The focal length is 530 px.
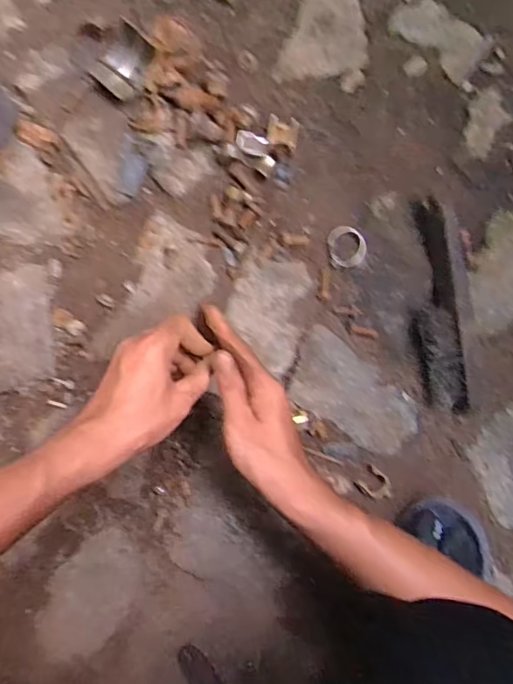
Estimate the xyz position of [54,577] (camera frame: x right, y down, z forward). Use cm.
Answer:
(-21.8, 25.5, 56.3)

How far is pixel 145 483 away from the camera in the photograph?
56.9 centimetres

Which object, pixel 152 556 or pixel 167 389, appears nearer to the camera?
pixel 167 389

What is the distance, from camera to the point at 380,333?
57.6cm

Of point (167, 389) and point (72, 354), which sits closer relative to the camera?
point (167, 389)

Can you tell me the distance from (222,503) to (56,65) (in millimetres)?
495

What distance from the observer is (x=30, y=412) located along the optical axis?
1.859 ft

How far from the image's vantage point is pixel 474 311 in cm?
56.3

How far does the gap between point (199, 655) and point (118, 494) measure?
199 millimetres

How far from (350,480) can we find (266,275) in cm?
24.1

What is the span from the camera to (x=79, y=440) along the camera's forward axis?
13.47 inches

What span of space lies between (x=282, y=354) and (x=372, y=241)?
156mm

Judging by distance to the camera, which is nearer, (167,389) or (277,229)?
(167,389)

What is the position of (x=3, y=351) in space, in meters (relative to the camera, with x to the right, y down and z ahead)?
(-0.264, 0.010, 0.550)

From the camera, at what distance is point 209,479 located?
1.855 feet

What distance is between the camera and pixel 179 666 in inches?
22.37

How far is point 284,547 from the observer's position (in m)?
0.562

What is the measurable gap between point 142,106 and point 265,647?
1.967 ft

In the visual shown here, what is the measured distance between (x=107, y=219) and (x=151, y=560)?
1.221ft

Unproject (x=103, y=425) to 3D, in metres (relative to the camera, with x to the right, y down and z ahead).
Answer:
(-0.103, 0.056, 0.353)

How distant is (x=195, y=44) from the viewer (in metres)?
0.558
